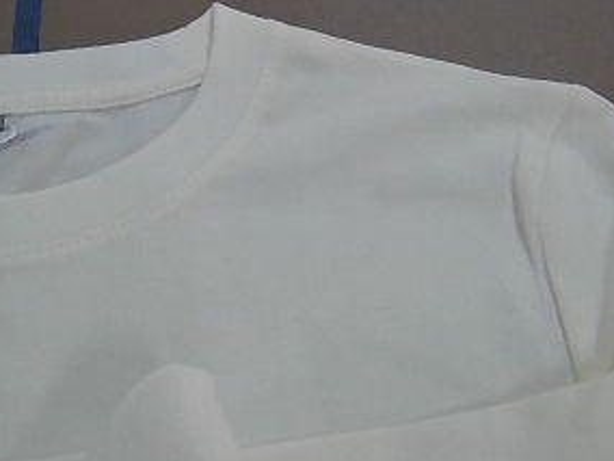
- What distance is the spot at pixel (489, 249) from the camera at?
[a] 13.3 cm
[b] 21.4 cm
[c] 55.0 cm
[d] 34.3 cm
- [d]
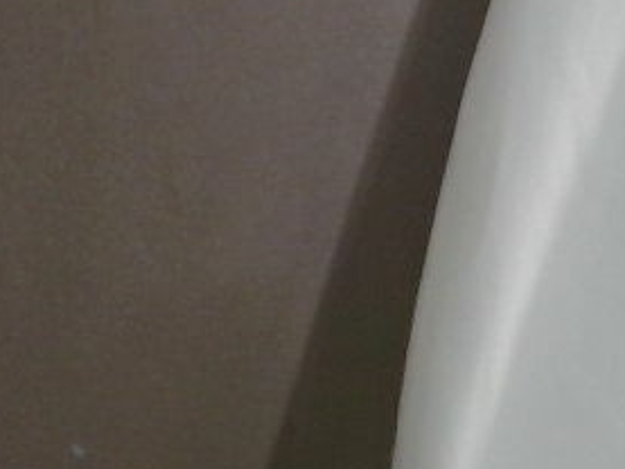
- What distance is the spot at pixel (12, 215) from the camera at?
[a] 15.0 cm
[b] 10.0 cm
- [a]
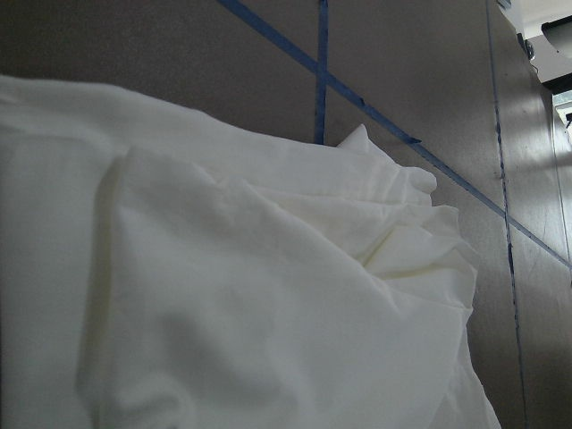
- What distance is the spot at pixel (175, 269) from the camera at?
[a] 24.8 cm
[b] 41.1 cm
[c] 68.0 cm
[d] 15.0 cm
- [d]
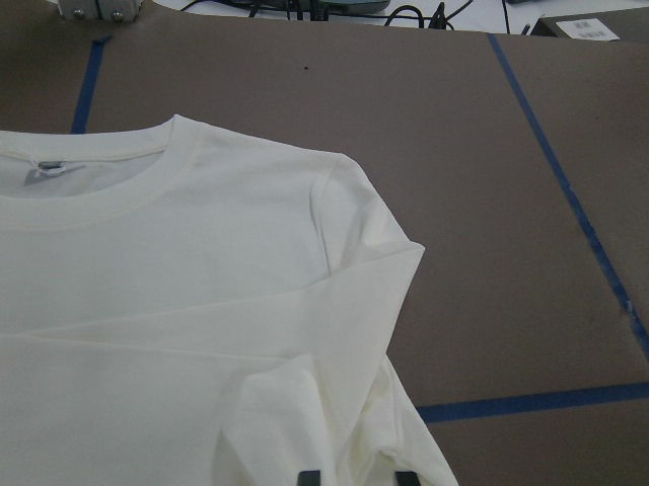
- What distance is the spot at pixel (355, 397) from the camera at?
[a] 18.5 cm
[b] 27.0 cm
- [b]
